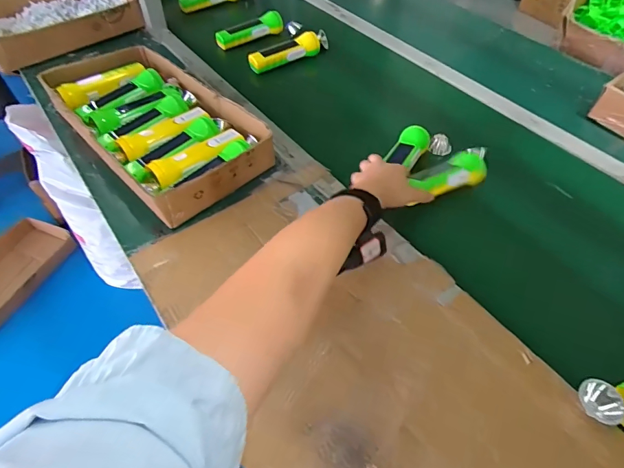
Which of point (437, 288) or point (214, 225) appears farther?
point (214, 225)

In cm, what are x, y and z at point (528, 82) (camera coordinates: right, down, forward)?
(46.6, -32.7, 83.4)

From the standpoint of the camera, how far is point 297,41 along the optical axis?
0.865 meters

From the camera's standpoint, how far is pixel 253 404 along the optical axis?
282 mm

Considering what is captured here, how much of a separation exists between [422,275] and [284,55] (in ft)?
1.949

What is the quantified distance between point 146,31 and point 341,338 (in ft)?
2.852

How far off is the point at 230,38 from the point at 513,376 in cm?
86.9

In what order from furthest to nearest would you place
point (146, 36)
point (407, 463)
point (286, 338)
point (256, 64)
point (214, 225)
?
point (146, 36) → point (256, 64) → point (214, 225) → point (407, 463) → point (286, 338)

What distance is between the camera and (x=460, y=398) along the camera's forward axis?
45.5cm

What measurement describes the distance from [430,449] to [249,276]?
0.280 m

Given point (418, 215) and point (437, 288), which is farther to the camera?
point (418, 215)

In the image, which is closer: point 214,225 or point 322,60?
point 214,225

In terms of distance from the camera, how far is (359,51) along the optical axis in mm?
914

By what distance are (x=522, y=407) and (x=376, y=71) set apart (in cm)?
72.0

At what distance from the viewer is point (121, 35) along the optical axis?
91.6cm

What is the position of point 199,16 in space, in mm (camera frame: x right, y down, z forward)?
(-311, -602, 1055)

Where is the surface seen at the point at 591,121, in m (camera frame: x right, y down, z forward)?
(0.550, -0.223, 0.770)

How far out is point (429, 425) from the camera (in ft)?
1.445

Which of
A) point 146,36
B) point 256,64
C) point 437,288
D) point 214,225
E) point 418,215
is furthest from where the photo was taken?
point 146,36

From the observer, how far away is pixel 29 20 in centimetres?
92.7

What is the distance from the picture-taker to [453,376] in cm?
46.9

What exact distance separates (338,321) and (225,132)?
36.1 cm

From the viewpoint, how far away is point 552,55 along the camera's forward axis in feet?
3.012
